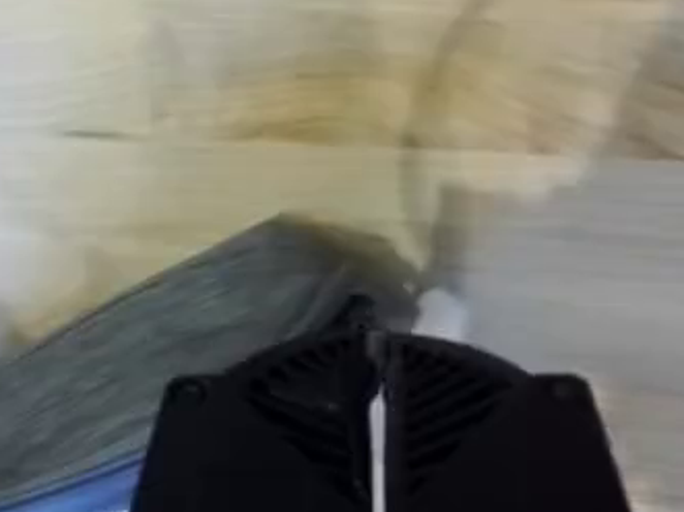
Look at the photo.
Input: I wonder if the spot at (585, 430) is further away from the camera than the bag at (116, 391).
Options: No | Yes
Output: No
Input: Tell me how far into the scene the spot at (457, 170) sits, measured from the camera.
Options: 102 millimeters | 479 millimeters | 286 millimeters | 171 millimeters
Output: 286 millimeters
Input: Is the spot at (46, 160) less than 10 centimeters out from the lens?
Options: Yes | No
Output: No
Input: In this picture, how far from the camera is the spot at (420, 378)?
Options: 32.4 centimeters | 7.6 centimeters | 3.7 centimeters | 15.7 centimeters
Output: 15.7 centimeters
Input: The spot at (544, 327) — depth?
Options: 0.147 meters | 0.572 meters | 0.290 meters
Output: 0.290 meters
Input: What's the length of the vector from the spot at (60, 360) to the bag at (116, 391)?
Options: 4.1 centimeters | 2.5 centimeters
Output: 4.1 centimeters
